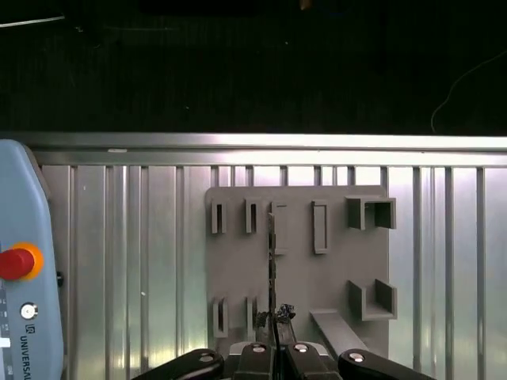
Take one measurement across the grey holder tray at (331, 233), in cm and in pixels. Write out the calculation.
Physical size ≈ 20.7 cm
Edges: (207, 272), (387, 269)
Size in the image = √((387 − 207)² + (272 − 269)²) = 180 px
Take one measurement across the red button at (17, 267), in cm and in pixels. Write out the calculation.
Physical size ≈ 2.8 cm
Edges: (17, 248), (17, 279)
Size in the image = 279 − 248 = 31 px
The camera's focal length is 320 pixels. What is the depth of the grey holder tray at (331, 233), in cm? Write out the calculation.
Depth = focal length × physical size / size in the image = 320 × 20.7 / 180 = 36.8 cm
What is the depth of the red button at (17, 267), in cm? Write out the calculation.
Depth = focal length × physical size / size in the image = 320 × 2.8 / 31 = 28.9 cm
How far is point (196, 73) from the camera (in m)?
1.15
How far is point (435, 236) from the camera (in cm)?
37.1
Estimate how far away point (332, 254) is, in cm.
35.7
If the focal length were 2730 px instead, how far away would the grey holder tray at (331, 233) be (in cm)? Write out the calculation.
Depth = focal length × physical size / size in the image = 2730 × 20.7 / 180 = 313.9 cm
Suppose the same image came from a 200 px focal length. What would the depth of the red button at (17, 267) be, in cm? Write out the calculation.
Depth = focal length × physical size / size in the image = 200 × 2.8 / 31 = 18.1 cm
